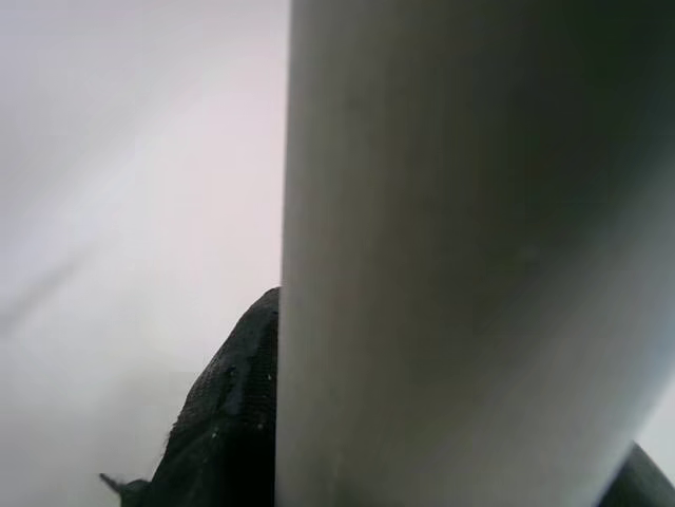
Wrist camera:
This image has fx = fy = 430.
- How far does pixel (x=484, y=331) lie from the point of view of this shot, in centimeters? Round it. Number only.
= 6
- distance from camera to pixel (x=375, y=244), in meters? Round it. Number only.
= 0.06
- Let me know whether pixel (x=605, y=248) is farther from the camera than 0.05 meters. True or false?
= true
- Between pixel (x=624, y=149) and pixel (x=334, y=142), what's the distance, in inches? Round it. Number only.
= 2
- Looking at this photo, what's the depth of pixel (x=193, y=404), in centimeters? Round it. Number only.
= 7
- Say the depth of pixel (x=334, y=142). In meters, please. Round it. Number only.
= 0.08
